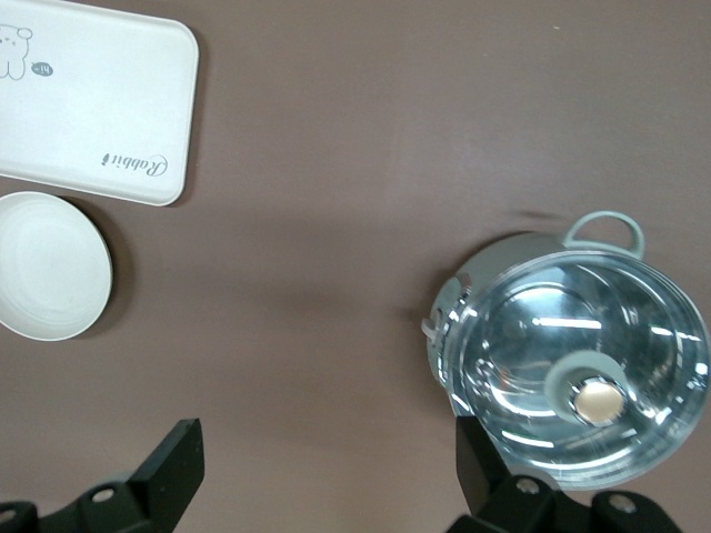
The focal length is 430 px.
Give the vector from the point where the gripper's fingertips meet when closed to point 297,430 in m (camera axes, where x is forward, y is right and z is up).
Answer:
(0.421, -0.072, -0.161)

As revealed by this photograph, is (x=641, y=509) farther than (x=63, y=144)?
No

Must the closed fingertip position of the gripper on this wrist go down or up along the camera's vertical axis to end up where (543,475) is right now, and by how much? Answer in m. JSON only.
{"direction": "down", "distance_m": 0.147}

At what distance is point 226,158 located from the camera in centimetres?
53.2

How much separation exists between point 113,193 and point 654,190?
0.66 metres

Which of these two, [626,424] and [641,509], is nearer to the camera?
[641,509]

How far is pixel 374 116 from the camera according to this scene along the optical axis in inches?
19.95

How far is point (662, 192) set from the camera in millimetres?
490

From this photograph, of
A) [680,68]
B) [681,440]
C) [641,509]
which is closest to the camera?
[641,509]

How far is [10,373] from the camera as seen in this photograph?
24.19 inches

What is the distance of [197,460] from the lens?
0.475 ft

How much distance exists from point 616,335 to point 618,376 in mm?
108

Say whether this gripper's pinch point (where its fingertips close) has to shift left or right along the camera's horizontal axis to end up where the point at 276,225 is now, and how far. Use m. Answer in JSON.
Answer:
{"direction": "left", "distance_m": 0.092}

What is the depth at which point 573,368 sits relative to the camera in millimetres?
366

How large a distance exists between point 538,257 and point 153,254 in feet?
1.53

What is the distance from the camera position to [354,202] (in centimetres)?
52.6

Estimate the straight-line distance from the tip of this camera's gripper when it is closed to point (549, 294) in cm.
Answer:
37.9

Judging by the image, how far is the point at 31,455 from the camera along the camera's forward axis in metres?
0.63

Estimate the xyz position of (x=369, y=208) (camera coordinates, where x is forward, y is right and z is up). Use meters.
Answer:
(0.526, 0.014, 0.073)

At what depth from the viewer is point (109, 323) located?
0.59 m

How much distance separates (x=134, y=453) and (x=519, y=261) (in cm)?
58.8

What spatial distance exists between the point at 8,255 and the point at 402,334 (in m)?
0.54

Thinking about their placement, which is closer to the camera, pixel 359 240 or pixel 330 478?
pixel 359 240

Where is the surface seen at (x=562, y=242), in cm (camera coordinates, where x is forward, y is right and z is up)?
(40.3, 19.2, 2.4)

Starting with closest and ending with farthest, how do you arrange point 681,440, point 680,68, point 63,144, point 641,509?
point 641,509 → point 681,440 → point 680,68 → point 63,144

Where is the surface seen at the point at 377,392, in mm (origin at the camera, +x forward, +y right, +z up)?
(565, 25, -163)

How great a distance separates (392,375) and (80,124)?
0.51 metres
